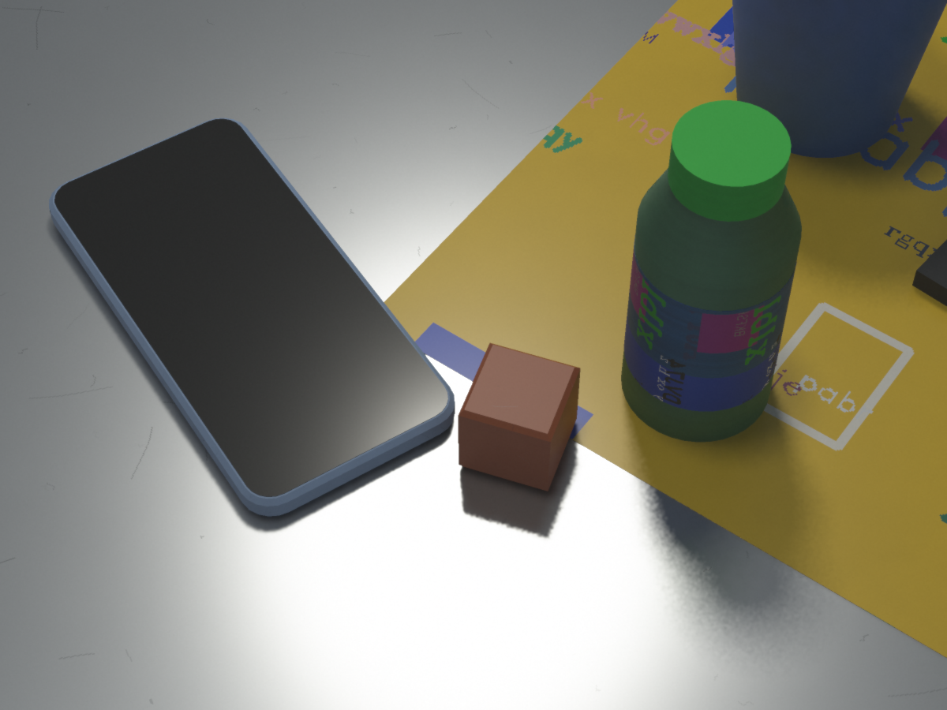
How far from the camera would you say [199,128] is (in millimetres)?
631

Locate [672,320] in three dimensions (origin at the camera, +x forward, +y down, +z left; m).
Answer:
(0.529, -0.009, -0.053)

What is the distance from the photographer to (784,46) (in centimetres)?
59.5

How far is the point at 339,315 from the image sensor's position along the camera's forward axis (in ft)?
1.919

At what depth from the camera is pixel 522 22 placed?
67.3cm

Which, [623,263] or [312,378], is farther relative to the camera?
[623,263]

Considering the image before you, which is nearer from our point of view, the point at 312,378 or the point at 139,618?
the point at 139,618

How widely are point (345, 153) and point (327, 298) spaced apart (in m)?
0.067

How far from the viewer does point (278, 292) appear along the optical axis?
590 millimetres

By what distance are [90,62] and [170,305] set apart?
11.7cm

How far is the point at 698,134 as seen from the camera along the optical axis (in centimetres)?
50.3

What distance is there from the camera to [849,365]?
58.4cm

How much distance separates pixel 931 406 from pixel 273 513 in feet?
0.628

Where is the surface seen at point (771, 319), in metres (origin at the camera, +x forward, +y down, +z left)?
(0.532, -0.009, -0.080)

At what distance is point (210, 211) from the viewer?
0.610 metres

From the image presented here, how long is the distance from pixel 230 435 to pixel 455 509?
0.219 ft

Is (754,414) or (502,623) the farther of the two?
(754,414)
